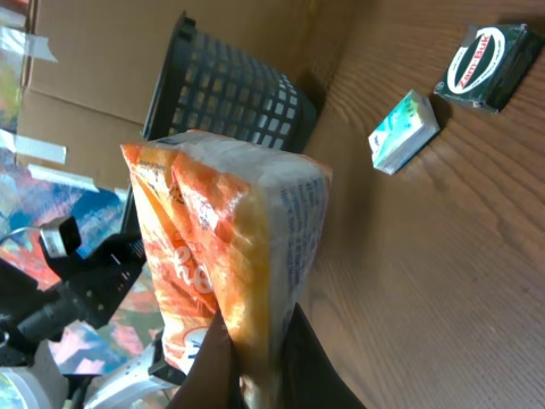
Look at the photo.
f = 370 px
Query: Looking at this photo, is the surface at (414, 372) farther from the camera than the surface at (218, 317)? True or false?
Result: true
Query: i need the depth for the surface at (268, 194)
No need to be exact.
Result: about 3 inches
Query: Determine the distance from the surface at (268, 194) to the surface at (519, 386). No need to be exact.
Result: about 10 inches
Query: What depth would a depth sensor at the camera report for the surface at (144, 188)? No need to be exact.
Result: about 4 inches
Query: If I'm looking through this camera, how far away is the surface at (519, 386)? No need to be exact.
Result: about 9 inches
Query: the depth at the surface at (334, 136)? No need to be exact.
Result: about 23 inches
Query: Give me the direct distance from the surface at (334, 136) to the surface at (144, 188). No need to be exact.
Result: about 20 inches
